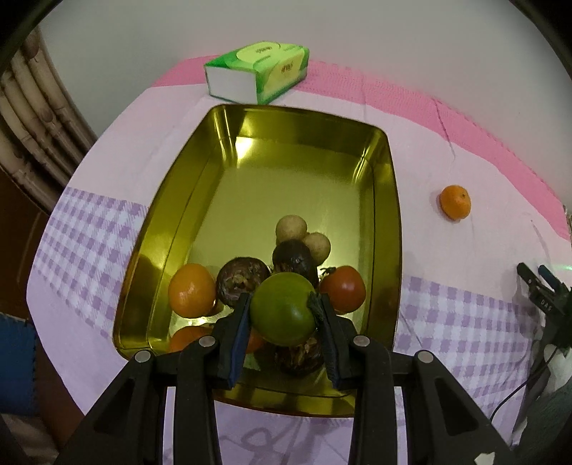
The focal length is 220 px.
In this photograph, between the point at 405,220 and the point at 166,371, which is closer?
the point at 166,371

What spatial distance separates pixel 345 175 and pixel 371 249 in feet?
0.264

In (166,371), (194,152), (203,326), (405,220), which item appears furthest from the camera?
(405,220)

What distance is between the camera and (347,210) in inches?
7.74

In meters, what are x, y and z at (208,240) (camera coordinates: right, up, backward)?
(-0.065, 0.002, -0.182)

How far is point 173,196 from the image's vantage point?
0.163 meters

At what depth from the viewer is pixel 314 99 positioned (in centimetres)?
27.1

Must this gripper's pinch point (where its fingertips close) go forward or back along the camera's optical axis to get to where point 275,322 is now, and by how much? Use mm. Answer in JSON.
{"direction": "back", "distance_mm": 36}

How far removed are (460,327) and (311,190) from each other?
0.681ft

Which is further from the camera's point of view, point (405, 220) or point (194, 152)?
point (405, 220)

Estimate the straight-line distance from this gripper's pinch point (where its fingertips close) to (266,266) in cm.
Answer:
3.7

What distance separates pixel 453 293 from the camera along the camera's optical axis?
170mm

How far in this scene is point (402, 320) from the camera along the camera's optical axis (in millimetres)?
162

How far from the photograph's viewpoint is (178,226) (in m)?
0.180

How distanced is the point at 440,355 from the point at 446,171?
0.231 meters

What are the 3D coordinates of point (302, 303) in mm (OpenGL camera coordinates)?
(8, -27, -97)

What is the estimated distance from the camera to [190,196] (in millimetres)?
191

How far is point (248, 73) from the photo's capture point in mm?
207

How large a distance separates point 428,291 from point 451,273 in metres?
0.041

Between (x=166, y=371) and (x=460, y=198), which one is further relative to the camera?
(x=460, y=198)

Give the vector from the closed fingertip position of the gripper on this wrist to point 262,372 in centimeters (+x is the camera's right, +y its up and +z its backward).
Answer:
(-1.6, -6.2, -1.4)

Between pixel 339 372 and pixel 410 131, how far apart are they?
32.9 centimetres

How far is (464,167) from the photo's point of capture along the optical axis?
0.238 metres

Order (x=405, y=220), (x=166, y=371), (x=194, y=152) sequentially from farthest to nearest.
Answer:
(x=405, y=220) → (x=194, y=152) → (x=166, y=371)

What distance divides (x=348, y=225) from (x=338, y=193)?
0.111ft

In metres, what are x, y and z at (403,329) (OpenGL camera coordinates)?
(0.102, -0.074, -0.159)

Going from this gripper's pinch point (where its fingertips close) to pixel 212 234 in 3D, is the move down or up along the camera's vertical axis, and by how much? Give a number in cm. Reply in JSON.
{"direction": "up", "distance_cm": 4.2}
